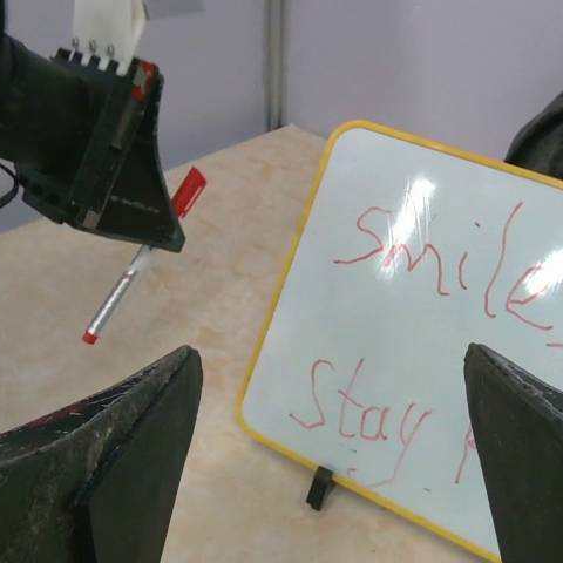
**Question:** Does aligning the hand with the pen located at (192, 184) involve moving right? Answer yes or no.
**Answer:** No

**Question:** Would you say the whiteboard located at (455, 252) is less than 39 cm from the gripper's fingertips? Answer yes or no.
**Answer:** Yes

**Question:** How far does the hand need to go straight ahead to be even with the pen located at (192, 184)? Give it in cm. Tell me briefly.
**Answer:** Still 19.9 cm.

